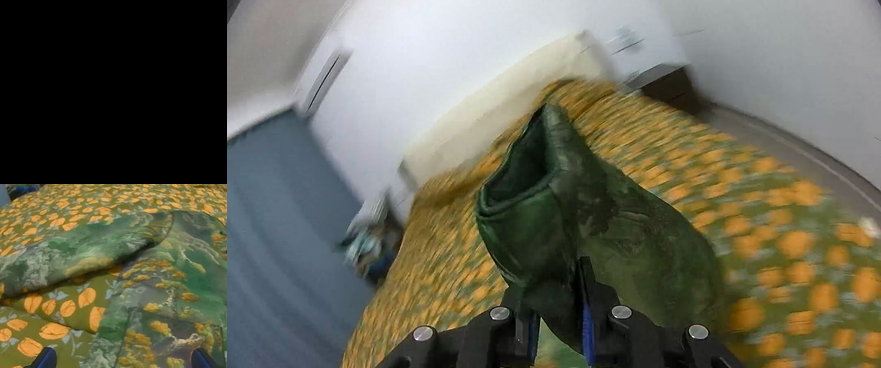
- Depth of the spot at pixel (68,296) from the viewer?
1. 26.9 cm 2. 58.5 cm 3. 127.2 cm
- 1
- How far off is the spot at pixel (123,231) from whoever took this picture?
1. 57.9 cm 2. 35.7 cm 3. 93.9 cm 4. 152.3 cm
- 2
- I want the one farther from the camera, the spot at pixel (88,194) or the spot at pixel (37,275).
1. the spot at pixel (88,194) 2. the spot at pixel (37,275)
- 1
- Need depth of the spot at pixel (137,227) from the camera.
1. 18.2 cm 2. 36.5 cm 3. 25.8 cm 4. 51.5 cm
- 2
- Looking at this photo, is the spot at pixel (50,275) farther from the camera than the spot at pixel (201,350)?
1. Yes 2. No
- 1
